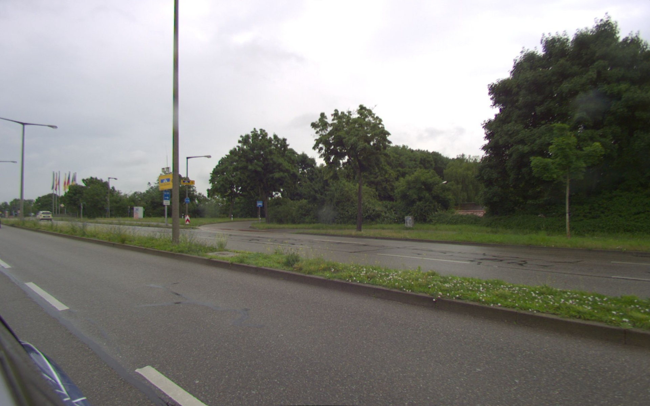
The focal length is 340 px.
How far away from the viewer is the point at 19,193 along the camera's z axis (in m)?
34.6

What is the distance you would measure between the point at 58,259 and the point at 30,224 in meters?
26.9

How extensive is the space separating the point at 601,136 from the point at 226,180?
56.9m

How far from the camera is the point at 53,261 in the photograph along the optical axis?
990 centimetres

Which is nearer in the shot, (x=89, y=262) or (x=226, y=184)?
(x=89, y=262)

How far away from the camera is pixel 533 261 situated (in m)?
9.55

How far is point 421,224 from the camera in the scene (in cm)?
2723

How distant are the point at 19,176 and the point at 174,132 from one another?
3460cm

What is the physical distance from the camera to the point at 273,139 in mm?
45234

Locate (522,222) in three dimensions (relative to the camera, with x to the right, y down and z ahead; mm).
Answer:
(12744, 1242, 21232)

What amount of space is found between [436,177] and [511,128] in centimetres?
886

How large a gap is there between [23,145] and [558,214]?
48000 millimetres

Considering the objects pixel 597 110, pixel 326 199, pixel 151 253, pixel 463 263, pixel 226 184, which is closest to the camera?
pixel 463 263

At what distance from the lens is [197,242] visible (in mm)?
10230

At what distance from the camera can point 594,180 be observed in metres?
20.7

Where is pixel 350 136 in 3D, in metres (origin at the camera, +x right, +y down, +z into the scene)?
(1.93, -4.06, 21.47)

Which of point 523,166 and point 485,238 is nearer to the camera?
point 485,238

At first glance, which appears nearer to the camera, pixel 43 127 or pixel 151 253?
pixel 151 253

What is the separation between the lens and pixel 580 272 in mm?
7815

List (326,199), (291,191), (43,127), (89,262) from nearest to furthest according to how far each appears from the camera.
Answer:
1. (89,262)
2. (326,199)
3. (43,127)
4. (291,191)

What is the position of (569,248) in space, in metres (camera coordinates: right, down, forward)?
(10.00, 1.81, 13.53)

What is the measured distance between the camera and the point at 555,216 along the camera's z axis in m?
20.6

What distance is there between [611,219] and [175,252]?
2156 centimetres
